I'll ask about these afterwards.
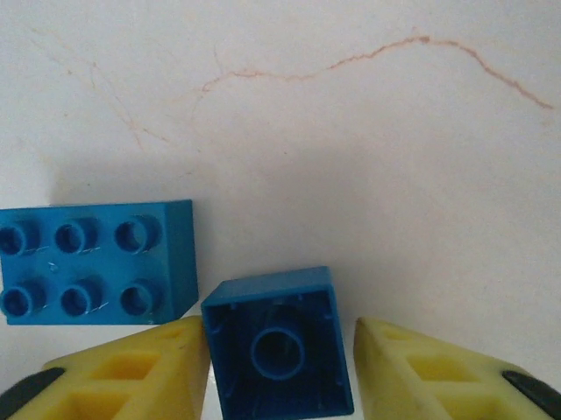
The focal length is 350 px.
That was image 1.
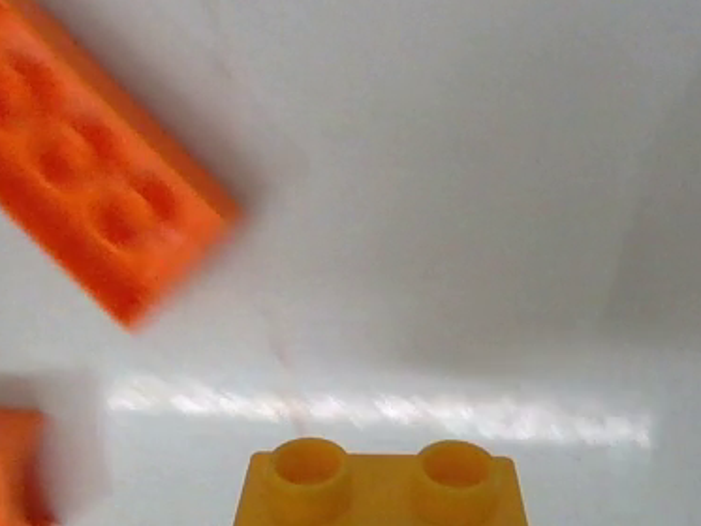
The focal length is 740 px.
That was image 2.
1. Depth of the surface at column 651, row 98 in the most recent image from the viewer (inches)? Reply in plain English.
It's about 4.9 inches away.
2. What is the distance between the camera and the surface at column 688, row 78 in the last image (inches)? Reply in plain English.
It's 4.8 inches away.
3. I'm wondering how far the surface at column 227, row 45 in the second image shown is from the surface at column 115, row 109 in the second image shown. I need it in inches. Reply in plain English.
The distance is about 0.9 inches.
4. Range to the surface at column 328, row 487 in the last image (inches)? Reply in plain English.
The camera is 3.1 inches from the surface at column 328, row 487 in the last image.
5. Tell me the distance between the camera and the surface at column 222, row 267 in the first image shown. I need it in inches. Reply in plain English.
Looks like 4.1 inches.
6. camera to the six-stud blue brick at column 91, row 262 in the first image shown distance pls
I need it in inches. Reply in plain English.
Depth: 3.5 inches.
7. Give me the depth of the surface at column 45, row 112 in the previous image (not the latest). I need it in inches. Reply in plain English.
The depth is 4.2 inches.
